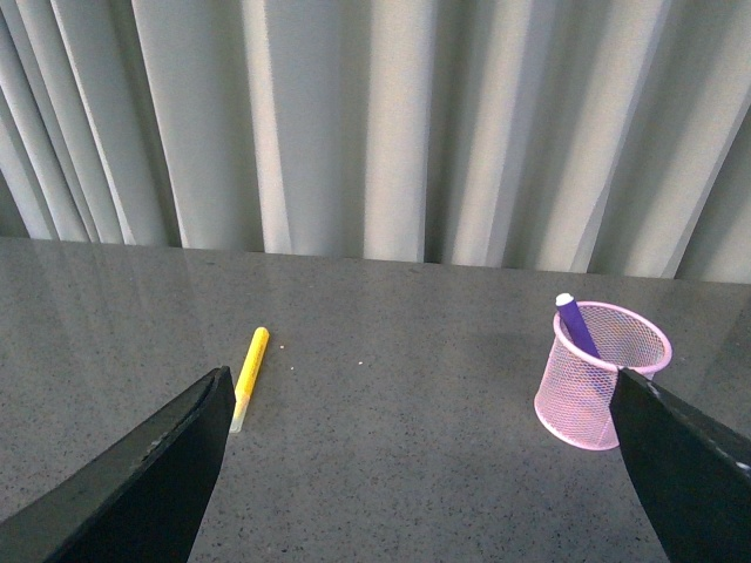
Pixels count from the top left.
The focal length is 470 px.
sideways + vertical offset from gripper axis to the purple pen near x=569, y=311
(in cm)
15.0 cm right and 13.8 cm down
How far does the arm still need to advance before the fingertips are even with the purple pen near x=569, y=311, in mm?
244 mm
